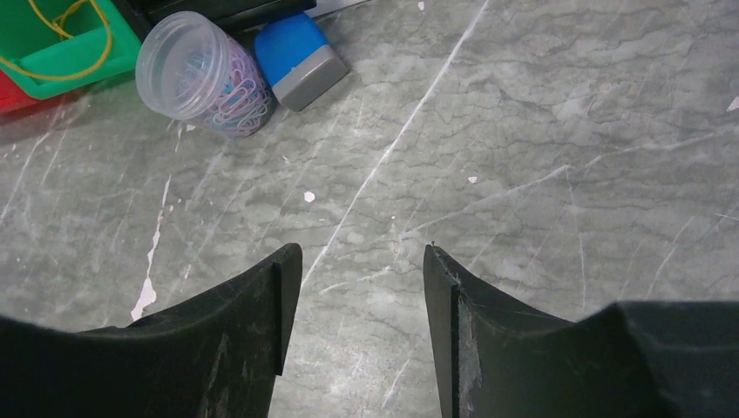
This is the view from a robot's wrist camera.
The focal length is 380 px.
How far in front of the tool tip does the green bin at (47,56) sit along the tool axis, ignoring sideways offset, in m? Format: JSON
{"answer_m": 0.167}
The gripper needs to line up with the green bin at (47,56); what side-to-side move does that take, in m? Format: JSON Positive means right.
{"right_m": -0.225}
